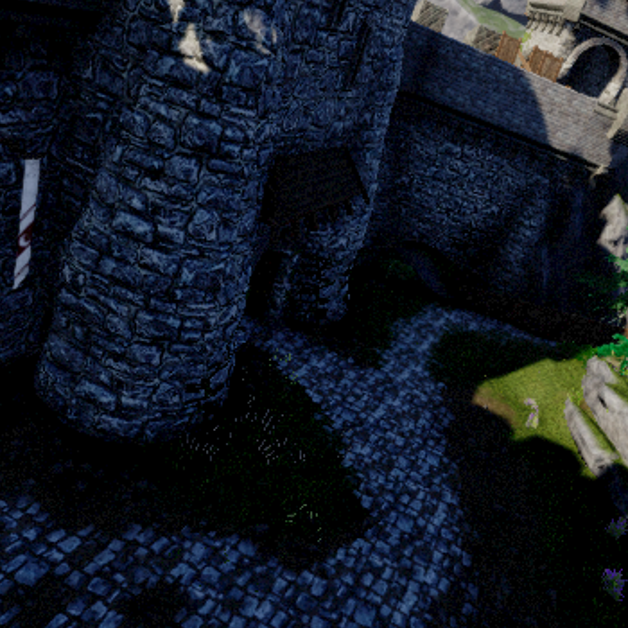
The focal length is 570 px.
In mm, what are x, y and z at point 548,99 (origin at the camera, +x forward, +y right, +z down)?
(24609, 10631, -9710)

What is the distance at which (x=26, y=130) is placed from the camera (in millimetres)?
12030

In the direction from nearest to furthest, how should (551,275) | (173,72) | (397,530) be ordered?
(173,72) < (397,530) < (551,275)

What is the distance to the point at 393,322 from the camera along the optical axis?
23.2 metres

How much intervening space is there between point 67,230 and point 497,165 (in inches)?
787

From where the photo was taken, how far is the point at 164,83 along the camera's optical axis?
11242 mm

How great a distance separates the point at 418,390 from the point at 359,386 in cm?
224

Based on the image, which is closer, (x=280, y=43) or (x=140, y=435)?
(x=280, y=43)

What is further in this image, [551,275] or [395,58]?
[551,275]

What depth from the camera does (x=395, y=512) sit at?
46.8 feet

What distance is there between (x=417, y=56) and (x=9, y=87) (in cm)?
1650

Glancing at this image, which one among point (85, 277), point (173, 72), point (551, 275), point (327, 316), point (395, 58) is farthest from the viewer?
point (551, 275)

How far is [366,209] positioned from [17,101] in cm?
1153

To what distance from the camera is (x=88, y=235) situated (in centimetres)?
1257

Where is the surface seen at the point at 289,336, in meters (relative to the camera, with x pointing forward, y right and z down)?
(19.83, -0.70, 0.73)

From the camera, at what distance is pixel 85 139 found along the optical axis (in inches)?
500

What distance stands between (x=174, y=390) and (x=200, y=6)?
802 cm

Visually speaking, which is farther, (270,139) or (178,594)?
(270,139)

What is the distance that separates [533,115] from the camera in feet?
81.9

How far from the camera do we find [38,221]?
1350cm

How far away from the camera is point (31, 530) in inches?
453

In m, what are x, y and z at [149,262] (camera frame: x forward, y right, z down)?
(12.13, -3.23, -1.06)

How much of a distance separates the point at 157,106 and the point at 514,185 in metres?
20.5
